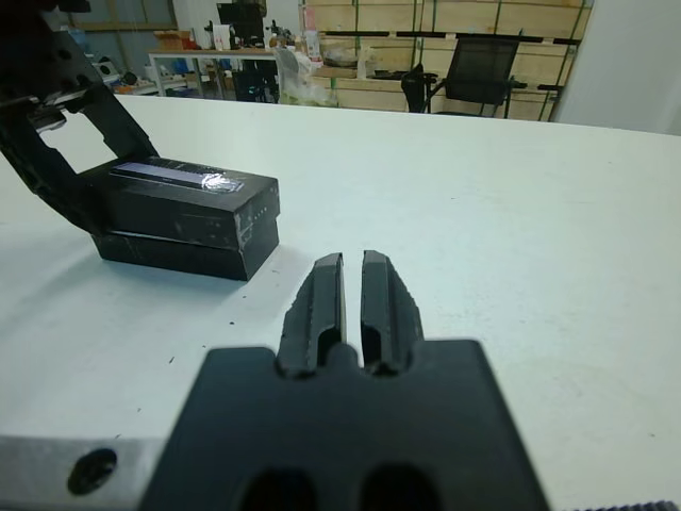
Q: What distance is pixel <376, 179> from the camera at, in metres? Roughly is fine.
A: 0.34 metres
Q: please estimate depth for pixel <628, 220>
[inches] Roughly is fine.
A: 11 inches
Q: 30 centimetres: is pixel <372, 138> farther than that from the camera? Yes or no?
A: yes
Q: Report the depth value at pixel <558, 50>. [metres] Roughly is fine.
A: 2.08 metres
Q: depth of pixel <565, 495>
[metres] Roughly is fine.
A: 0.11 metres
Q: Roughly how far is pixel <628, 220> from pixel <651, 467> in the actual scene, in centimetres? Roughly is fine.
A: 24 centimetres
